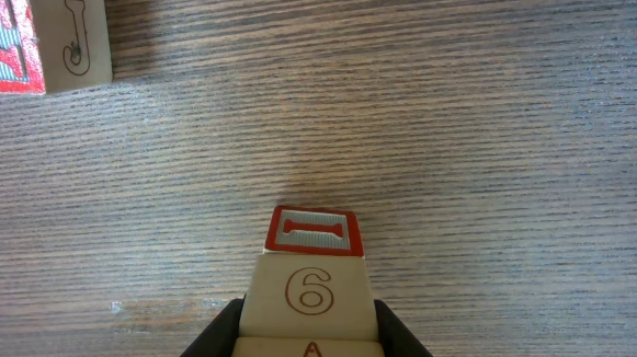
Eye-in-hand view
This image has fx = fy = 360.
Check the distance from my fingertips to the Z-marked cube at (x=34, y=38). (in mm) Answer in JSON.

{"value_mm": 96}

